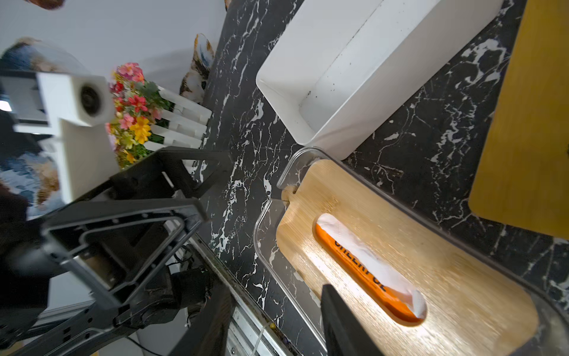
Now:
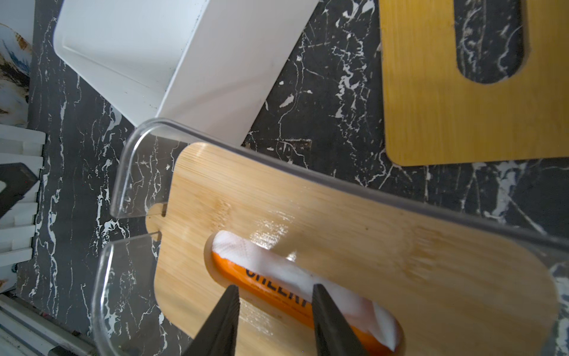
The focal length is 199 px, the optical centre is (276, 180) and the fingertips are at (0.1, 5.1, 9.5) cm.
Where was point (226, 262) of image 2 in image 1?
[323, 232]
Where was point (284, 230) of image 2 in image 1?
[368, 226]
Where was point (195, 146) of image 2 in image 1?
[326, 161]
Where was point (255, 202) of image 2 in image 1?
[355, 205]
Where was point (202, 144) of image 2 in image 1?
[330, 162]
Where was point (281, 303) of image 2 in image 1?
[352, 267]
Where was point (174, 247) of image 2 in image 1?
[296, 213]
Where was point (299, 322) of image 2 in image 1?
[361, 282]
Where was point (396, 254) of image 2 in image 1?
[437, 264]
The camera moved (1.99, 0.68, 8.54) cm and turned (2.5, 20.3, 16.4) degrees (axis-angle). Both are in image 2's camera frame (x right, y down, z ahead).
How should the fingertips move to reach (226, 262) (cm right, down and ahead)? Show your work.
In image 1: (323, 232)
Lens distortion: small
Without the rotation = (323, 232) rotated by (-2.5, -20.3, -16.4) degrees = (266, 234)
Shift in x = 266 - 226 = 40 px
Pixels from centre = 266 - 276 = -10 px
Depth = (focal length · move right - pixels from centre · move ahead) / shift = (199 · 1.99 - (-10) · 8.54) / 40 = (396.01 - (-85.4)) / 40 = 481.41 / 40 = 12.0 cm
Right of the camera ≈ -3.0 cm
Down from the camera ≈ 4.6 cm
From the fingertips = (right, down, depth) - fingertips = (-3.0, 4.6, 12.0) - (0.1, 5.1, 9.5) = (-3.1, -0.5, 2.5) cm
Would closing now pinch that exact spot? no
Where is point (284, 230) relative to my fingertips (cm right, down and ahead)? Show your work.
In image 1: (368, 226)
Lens distortion: small
Without the rotation = (368, 226) rotated by (-2.5, -20.3, -16.4) degrees = (302, 214)
Shift in x = 302 - 284 = 18 px
Pixels from centre = 302 - 276 = 26 px
Depth = (focal length · move right - pixels from centre · move ahead) / shift = (199 · 1.99 - 26 · 8.54) / 18 = (396.01 - 222.04) / 18 = 173.97 / 18 = 9.7 cm
Right of the camera ≈ 0.4 cm
Down from the camera ≈ 2.2 cm
From the fingertips = (right, down, depth) - fingertips = (0.4, 2.2, 9.7) - (0.1, 5.1, 9.5) = (0.3, -2.9, 0.2) cm
Would closing now pinch that exact spot? no
